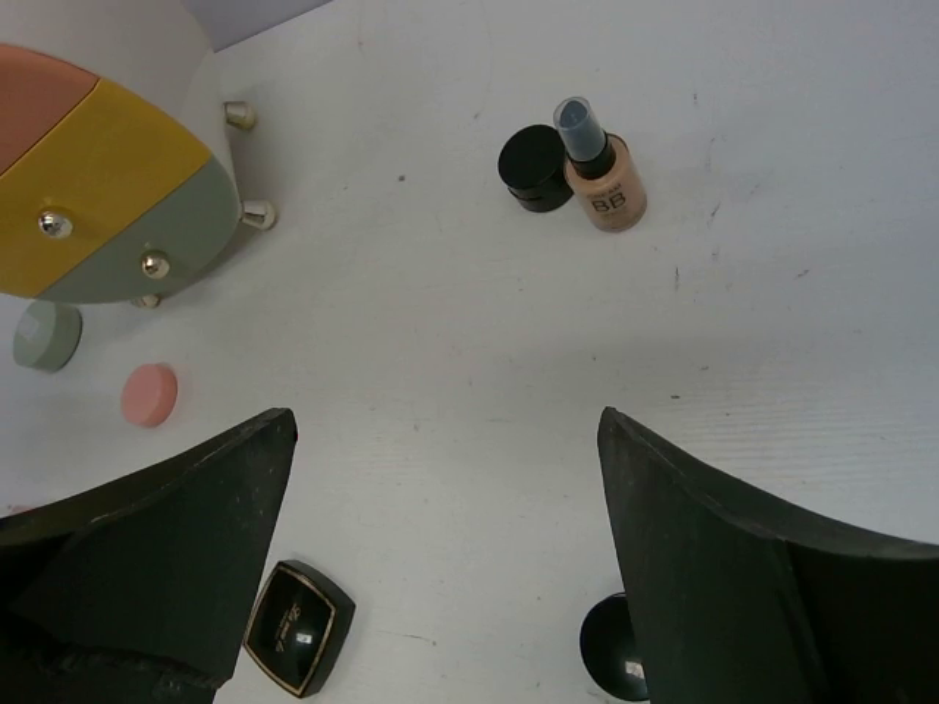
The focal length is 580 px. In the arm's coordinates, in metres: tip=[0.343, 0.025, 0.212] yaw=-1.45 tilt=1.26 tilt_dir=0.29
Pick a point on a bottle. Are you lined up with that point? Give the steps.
Bottle: pixel (602, 175)
Where the gripper would land if it went straight down: (622, 496)
Error right in the image ≈ 0.016 m (measured parallel to the ground, though from here the point appears left of the landing spot)
Error up in the image ≈ 0.160 m
Image right, in the arm's axes = (cos(yaw), sin(yaw)) = (cos(-1.45), sin(-1.45)) = (0.121, -0.993)
Image up, in the arm's axes = (-sin(yaw), cos(yaw)) = (0.993, 0.121)
Move = error right · image right + error up · image up = 0.016 · (0.121, -0.993) + 0.160 · (0.993, 0.121) = (0.161, 0.003) m
Target = tip + move = (0.343, 0.025) + (0.161, 0.003) = (0.504, 0.028) m
Length of the move = √(0.161² + 0.003²) = 0.161 m
Lined up (within 0.02 m)? 0.161 ≥ 0.02, so no
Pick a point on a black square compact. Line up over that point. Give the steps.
Black square compact: pixel (301, 616)
Where the gripper would land if it went straight down: (622, 496)
Error right in the image ≈ -0.206 m
Error up in the image ≈ -0.070 m
Image right, in the arm's axes = (cos(yaw), sin(yaw)) = (cos(-1.45), sin(-1.45)) = (0.121, -0.993)
Image up, in the arm's axes = (-sin(yaw), cos(yaw)) = (0.993, 0.121)
Move = error right · image right + error up · image up = -0.206 · (0.121, -0.993) + (-0.070) · (0.993, 0.121) = (-0.094, 0.196) m
Target = tip + move = (0.343, 0.025) + (-0.094, 0.196) = (0.249, 0.221) m
Length of the move = √((-0.094)² + 0.196²) = 0.217 m
Lined up to begin with (within 0.02 m)? 0.217 ≥ 0.02, so no
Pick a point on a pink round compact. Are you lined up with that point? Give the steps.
Pink round compact: pixel (148, 396)
Where the gripper would land if it went straight down: (622, 496)
Error right in the image ≈ -0.399 m
Error up in the image ≈ 0.098 m
Image right, in the arm's axes = (cos(yaw), sin(yaw)) = (cos(-1.45), sin(-1.45)) = (0.121, -0.993)
Image up, in the arm's axes = (-sin(yaw), cos(yaw)) = (0.993, 0.121)
Move = error right · image right + error up · image up = -0.399 · (0.121, -0.993) + 0.098 · (0.993, 0.121) = (0.049, 0.408) m
Target = tip + move = (0.343, 0.025) + (0.049, 0.408) = (0.392, 0.433) m
Length of the move = √(0.049² + 0.408²) = 0.411 m
Lined up (within 0.02 m)? 0.411 ≥ 0.02, so no
